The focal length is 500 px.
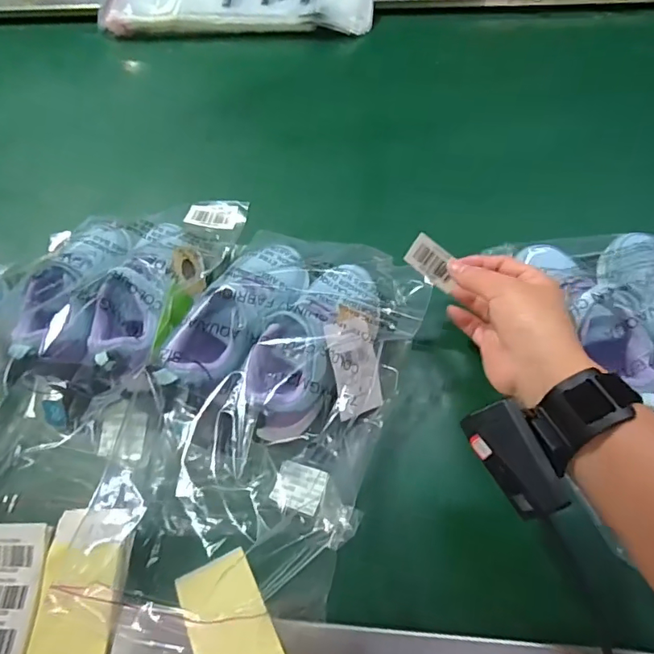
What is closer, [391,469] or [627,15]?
[391,469]

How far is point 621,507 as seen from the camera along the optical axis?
10.92 inches

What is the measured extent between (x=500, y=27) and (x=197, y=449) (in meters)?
0.68

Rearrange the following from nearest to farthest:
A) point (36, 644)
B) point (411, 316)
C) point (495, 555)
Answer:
point (36, 644), point (495, 555), point (411, 316)

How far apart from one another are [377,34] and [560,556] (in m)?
0.68

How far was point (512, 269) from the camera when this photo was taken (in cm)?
39.2

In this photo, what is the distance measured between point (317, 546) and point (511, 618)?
16.0 cm

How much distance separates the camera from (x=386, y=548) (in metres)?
0.38

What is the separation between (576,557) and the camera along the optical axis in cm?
35.8

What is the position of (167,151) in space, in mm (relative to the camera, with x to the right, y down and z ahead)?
(-197, -217, 617)

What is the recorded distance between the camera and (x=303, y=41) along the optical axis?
0.71 m

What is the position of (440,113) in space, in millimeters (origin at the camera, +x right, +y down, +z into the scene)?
(143, -269, 630)

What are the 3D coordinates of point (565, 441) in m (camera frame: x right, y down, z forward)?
(0.141, 0.068, 0.296)

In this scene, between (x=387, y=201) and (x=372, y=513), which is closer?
(x=372, y=513)

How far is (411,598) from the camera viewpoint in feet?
1.19

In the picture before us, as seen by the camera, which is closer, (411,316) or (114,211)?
(411,316)

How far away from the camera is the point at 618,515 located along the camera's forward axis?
0.913 ft

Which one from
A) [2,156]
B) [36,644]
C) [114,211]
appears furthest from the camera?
[2,156]

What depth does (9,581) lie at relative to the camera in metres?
0.34

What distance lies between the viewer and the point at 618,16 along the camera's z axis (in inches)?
26.62

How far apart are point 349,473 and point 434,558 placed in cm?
8.8

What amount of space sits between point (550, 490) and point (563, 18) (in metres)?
0.69

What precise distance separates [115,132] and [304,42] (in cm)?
29.1
